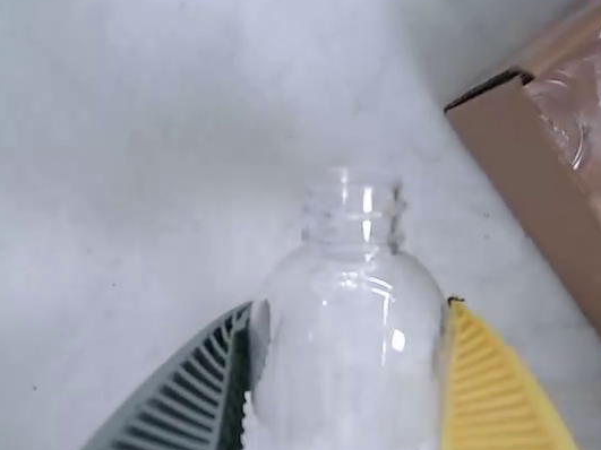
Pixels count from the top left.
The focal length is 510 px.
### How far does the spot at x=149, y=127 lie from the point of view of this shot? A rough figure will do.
16 centimetres

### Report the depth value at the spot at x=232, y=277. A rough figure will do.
17 centimetres

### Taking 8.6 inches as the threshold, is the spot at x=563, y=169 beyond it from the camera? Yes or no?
no

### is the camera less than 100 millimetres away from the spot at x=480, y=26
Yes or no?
no

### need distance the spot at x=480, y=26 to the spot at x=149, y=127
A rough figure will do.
11 centimetres

